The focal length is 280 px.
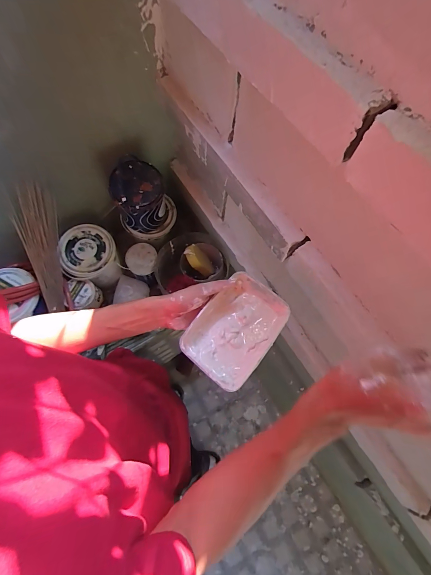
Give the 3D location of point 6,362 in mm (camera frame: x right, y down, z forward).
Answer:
(-181, 65, 245)

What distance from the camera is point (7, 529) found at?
0.17 m

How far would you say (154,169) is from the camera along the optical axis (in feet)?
2.66

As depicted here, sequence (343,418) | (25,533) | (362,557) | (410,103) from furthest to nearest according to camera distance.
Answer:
(362,557) → (410,103) → (343,418) → (25,533)

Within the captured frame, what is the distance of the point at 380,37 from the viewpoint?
29.5 centimetres

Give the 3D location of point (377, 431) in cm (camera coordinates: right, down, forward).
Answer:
(38.2, 33.8, 66.5)

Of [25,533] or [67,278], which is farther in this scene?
[67,278]

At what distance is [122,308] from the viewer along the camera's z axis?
0.43m

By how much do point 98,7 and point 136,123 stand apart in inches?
9.46

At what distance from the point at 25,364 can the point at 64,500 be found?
0.395 ft

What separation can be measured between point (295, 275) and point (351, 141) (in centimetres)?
29.3

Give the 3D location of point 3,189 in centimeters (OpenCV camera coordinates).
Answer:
(-50.8, -23.5, 67.9)

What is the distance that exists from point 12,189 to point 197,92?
1.630 ft

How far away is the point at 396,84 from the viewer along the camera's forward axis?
0.982 ft

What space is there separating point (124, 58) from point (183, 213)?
56.3 centimetres

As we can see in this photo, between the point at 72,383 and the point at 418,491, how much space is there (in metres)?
0.78

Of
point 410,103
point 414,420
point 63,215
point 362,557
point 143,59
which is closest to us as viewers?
point 414,420

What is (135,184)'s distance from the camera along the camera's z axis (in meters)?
0.78

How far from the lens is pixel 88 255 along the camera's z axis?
0.89 m

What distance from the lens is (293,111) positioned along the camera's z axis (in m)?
0.39

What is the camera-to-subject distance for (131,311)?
1.424 feet

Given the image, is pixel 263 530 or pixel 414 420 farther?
pixel 263 530

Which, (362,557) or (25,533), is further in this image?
(362,557)
